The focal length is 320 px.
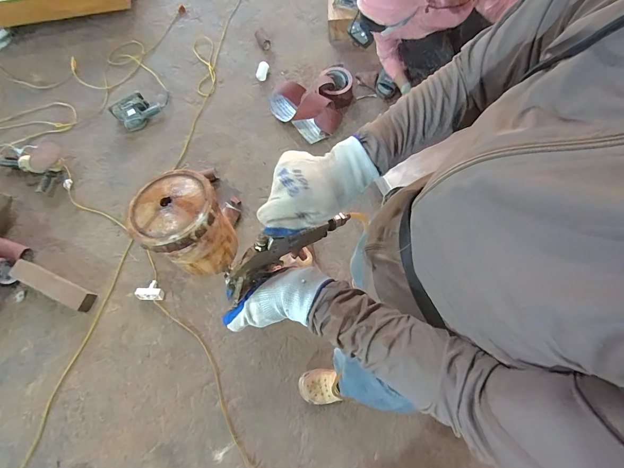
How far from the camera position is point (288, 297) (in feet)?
1.18

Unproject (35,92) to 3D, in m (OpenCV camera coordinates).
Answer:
(-1.459, -0.750, 1.707)

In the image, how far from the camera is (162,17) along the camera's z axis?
73.39 inches

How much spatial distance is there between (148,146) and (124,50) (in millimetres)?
663

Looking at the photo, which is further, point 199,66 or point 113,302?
point 199,66

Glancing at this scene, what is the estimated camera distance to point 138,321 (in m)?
1.32

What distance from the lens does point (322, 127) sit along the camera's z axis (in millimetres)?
1574

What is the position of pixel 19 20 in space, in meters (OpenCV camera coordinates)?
(-1.630, -1.187, 1.800)

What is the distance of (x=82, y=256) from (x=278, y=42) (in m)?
1.45

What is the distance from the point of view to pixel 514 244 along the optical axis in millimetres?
201

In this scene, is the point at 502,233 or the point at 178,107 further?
the point at 178,107

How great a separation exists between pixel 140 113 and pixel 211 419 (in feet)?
4.64

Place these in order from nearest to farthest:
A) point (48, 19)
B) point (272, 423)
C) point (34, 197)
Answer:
point (272, 423) → point (34, 197) → point (48, 19)

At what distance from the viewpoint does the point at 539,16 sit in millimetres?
279

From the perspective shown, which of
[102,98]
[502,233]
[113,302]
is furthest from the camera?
[102,98]

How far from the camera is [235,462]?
114.1 cm

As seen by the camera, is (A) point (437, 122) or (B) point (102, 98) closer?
(A) point (437, 122)

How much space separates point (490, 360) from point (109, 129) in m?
1.91

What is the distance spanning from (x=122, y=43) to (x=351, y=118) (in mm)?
1404

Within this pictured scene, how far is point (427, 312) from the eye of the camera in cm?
37.1

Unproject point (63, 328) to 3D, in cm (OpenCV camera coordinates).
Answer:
(-102.0, 38.7, 132.6)

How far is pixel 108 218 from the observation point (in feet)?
4.88

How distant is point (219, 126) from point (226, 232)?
1.46 m
